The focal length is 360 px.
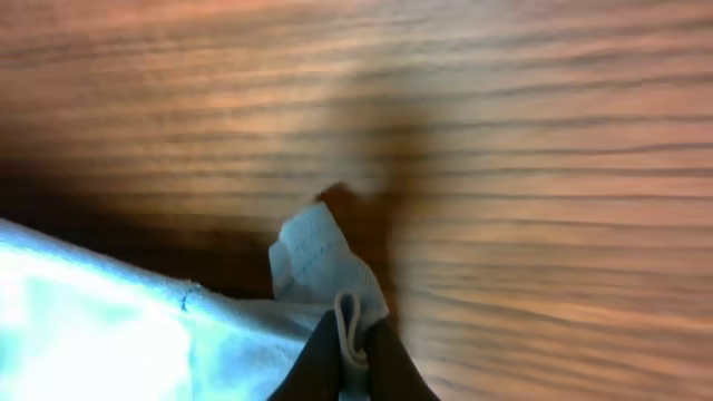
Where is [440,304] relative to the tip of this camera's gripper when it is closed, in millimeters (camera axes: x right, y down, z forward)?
(32, 4, 38)

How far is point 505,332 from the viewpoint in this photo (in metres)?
0.13

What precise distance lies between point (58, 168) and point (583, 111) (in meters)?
0.19

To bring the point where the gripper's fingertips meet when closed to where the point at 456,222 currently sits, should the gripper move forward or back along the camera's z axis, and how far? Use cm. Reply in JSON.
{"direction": "forward", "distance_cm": 3.2}

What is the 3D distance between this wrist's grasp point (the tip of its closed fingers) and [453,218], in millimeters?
55

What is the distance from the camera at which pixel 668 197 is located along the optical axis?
0.387 ft

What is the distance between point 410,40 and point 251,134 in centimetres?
6.3

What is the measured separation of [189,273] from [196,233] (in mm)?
17

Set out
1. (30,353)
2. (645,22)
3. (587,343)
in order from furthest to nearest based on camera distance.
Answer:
1. (30,353)
2. (587,343)
3. (645,22)

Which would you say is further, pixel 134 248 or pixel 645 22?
pixel 134 248

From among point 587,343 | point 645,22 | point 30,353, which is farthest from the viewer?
point 30,353

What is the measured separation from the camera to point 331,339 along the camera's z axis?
75mm

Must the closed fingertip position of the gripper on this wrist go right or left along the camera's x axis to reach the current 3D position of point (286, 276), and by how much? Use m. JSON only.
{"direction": "left", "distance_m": 0.023}

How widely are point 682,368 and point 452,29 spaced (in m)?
0.14

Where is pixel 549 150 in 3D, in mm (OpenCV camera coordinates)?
(65, -16, 119)

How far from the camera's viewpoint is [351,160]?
4.98 inches

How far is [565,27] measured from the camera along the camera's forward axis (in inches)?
4.40

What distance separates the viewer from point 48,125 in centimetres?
13.6

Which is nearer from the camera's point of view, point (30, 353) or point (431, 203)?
point (431, 203)

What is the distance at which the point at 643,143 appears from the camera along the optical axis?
0.379ft

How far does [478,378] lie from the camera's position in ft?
0.45

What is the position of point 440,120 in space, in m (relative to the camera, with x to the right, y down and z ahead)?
(0.029, -0.026, 0.121)

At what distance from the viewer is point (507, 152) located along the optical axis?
12.1 cm

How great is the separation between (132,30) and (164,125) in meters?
0.03

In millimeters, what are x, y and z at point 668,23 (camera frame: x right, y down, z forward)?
(96, -53, 109)

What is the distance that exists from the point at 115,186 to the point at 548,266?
0.16 meters
